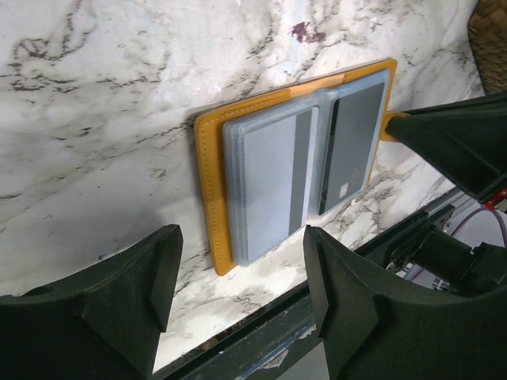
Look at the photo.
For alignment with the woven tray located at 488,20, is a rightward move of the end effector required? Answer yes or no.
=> Yes.
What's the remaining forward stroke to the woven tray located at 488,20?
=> 18.8 centimeters.
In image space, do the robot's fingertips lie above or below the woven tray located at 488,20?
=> Below.
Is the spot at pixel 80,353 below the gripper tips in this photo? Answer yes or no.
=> Yes.
